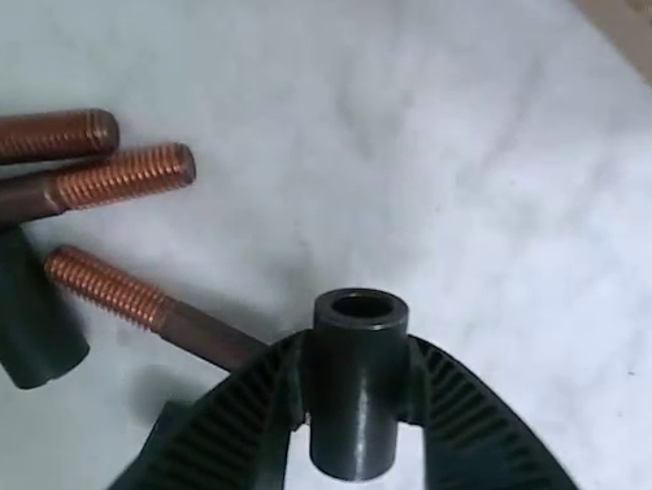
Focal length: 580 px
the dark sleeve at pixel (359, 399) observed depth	5 inches
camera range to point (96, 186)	5 inches
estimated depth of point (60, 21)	5 inches
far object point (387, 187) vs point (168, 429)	point (387, 187)
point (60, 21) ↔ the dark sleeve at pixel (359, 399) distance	4 inches
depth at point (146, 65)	5 inches
